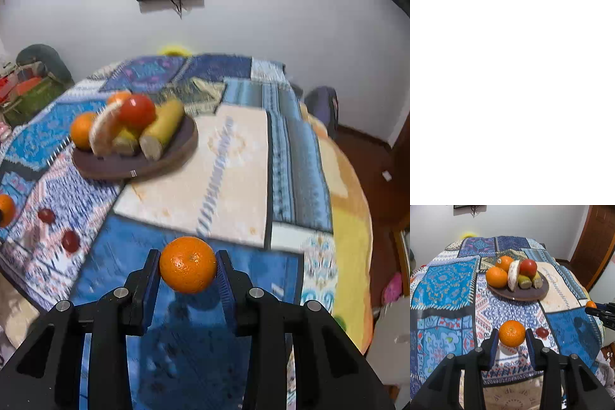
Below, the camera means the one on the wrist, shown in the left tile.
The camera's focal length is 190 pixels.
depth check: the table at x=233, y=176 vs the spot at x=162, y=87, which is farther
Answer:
The spot at x=162, y=87
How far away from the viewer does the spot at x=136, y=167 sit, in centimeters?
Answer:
24 cm
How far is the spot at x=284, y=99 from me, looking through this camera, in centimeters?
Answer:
38 cm
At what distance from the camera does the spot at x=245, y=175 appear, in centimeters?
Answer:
23 cm
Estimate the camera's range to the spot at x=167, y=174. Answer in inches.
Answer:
9 in
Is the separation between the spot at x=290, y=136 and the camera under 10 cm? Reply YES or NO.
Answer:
NO
